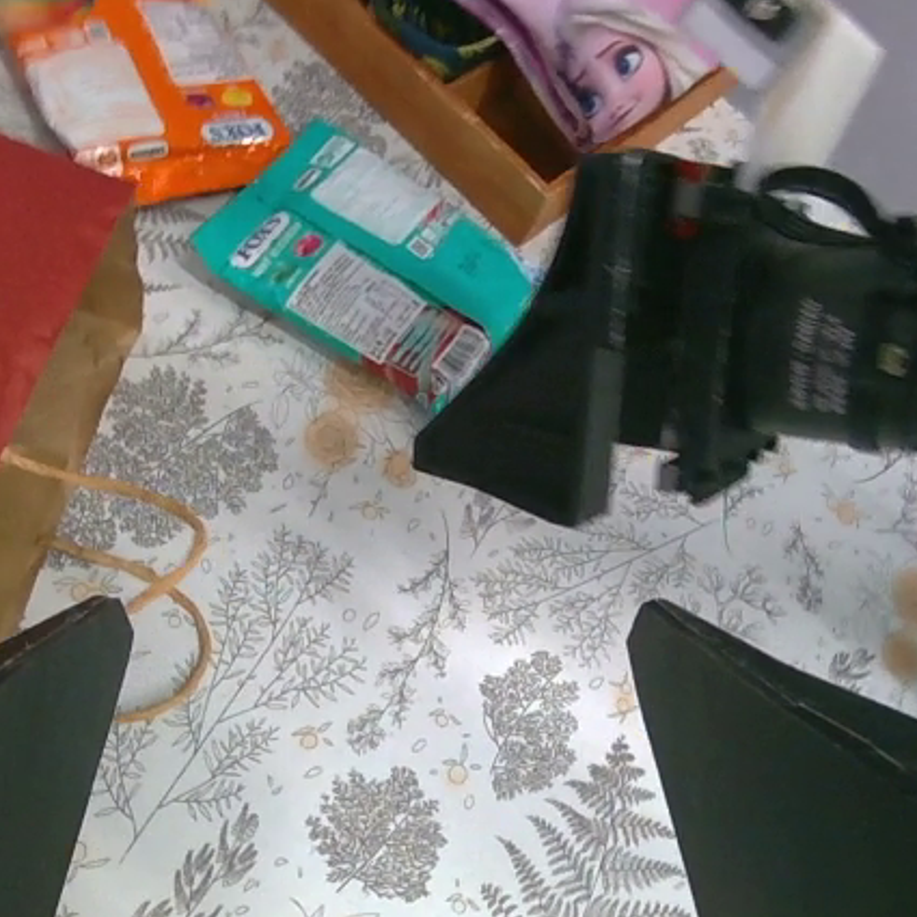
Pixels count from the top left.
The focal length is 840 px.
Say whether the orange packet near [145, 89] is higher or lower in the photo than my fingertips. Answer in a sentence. The orange packet near [145, 89] is higher in the photo.
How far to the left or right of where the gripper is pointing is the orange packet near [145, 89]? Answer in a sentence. The left/right displacement of the orange packet near [145, 89] relative to the tool tip is 13.4 cm to the left.
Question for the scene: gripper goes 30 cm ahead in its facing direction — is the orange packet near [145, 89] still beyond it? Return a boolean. true
